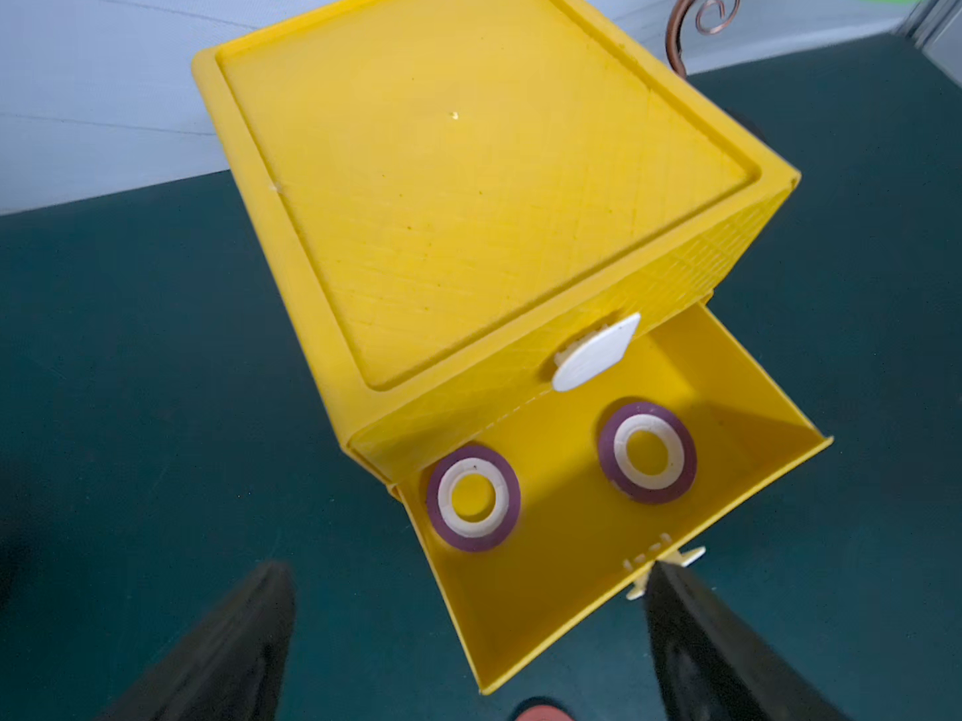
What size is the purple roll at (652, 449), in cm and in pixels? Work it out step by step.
Real size: about 5.2 cm
Edges: (618, 488), (679, 420)
Size in the image = sqrt((679 - 618)^2 + (488 - 420)^2) = 91 px
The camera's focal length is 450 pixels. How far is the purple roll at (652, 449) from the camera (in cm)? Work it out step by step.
Depth = focal length * real size / size in the image = 450 * 5.2 / 91 = 25.7 cm
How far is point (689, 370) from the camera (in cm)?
26.5
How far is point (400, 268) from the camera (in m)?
0.15
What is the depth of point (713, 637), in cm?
7.2
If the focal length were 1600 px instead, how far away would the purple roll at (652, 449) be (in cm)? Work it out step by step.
Depth = focal length * real size / size in the image = 1600 * 5.2 / 91 = 91.4 cm
